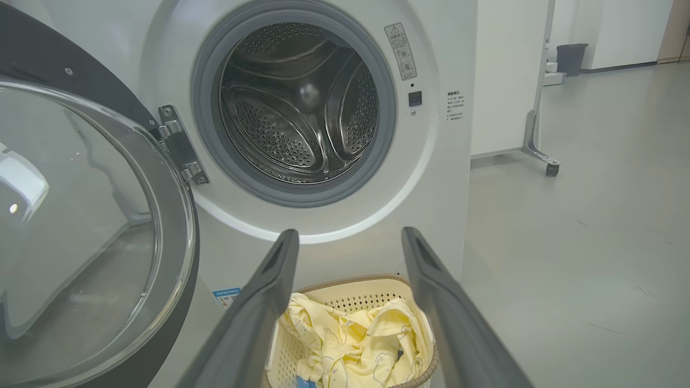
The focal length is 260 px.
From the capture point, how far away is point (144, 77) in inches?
15.69

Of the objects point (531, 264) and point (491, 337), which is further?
point (531, 264)

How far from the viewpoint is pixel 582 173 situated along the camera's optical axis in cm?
103.8

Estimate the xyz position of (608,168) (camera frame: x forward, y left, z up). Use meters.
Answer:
(1.036, -1.093, 0.169)

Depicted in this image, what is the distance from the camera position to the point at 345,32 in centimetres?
38.6

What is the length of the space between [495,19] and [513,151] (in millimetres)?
559

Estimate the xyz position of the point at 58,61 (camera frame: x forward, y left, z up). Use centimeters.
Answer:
(25.9, 30.4, 15.9)

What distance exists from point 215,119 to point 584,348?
0.815 meters

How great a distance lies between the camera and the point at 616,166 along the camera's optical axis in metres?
1.045

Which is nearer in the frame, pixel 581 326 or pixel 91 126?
pixel 91 126

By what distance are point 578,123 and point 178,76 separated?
2027 mm

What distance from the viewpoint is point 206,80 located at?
407 mm

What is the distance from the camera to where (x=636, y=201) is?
83.6 centimetres

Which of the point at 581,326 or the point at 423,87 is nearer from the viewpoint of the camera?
the point at 423,87

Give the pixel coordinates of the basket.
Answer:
[377, 291]

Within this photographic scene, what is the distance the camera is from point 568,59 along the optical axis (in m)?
2.503

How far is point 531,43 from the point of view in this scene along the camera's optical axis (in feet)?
3.136

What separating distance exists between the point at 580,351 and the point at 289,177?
2.206 feet
